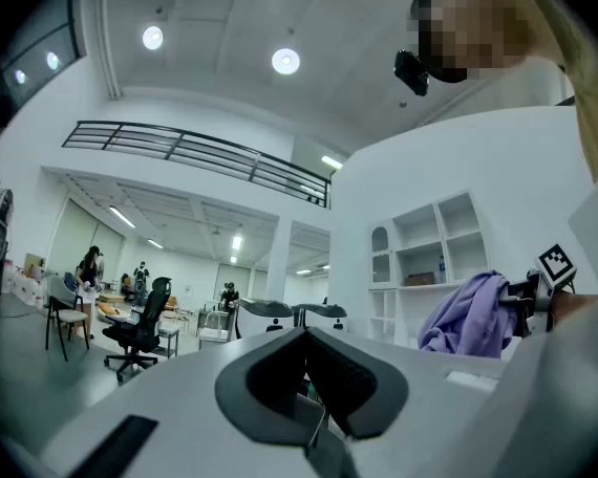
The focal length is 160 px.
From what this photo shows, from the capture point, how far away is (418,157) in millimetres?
1502

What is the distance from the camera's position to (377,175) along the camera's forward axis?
211.2 cm

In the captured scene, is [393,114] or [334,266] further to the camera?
[393,114]

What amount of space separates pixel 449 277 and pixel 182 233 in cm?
600.1

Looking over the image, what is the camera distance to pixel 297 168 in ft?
10.561

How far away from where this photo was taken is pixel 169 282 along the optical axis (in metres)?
1.548

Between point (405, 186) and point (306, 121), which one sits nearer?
point (405, 186)

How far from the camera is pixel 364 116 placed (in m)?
3.635

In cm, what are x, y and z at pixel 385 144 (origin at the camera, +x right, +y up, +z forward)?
(129.1, 146.2, 204.0)

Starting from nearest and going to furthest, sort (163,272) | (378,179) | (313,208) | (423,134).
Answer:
(423,134) → (378,179) → (313,208) → (163,272)

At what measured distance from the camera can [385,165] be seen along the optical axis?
198.2 cm

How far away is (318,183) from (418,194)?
2201 mm

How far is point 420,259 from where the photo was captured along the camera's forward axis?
1.235 meters

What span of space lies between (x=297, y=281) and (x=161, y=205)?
20.373 feet

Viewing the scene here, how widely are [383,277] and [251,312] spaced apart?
50.20 inches

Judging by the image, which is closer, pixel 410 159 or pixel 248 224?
pixel 410 159

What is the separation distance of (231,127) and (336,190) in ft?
9.046

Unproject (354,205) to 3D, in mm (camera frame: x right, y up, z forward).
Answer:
(889, 543, 2477)

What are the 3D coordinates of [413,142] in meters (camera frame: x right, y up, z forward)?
(1.430, 1.254, 1.573)

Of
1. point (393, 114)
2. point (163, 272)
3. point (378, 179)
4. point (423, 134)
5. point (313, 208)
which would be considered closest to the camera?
point (423, 134)

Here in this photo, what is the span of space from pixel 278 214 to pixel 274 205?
157 millimetres

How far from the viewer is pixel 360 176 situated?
8.121ft

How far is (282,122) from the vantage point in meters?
3.486
